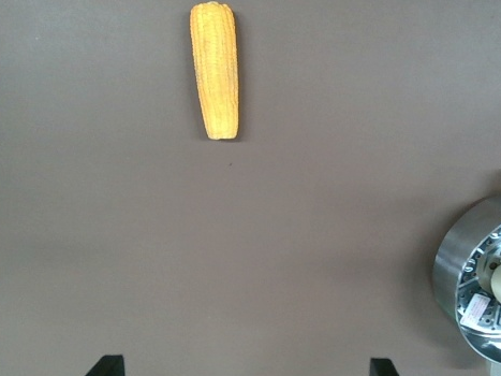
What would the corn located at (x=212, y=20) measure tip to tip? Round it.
about 0.15 meters
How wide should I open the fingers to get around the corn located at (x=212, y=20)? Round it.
about 0.05 meters
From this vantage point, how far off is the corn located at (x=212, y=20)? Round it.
about 0.46 meters
